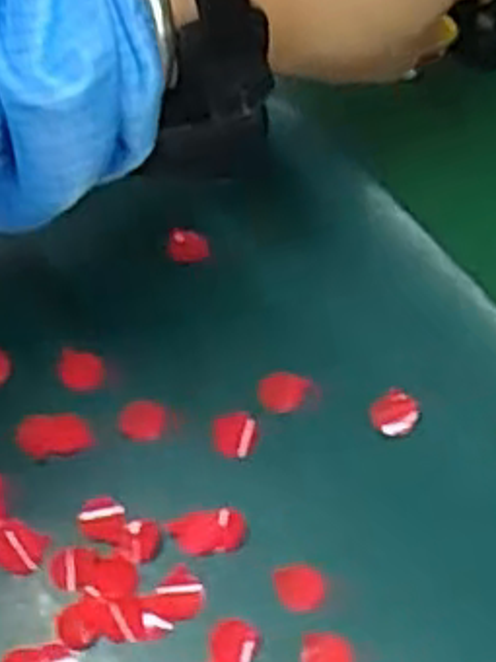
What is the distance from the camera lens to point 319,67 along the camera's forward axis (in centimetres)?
45.5

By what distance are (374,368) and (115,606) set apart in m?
0.13

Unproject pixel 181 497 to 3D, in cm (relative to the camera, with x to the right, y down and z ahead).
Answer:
(-2.3, 5.9, 42.2)

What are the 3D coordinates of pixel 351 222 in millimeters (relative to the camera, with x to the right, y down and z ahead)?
(41, -43, 478)

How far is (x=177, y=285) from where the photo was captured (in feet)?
1.56

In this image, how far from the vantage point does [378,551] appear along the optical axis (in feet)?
1.34

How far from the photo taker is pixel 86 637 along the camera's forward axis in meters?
0.40

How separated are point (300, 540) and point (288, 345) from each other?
0.08m

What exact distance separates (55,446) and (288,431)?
8.6cm

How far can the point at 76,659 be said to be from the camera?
1.283ft

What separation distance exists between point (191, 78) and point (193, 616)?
185mm

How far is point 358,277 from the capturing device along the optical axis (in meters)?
0.47

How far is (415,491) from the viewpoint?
0.42 meters

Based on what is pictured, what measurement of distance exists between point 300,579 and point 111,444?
0.288 ft

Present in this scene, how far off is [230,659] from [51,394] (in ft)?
0.40

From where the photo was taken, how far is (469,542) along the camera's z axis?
412 mm

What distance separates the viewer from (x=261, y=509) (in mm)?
418

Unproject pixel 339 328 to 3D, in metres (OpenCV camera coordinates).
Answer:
(0.035, -0.001, 0.455)
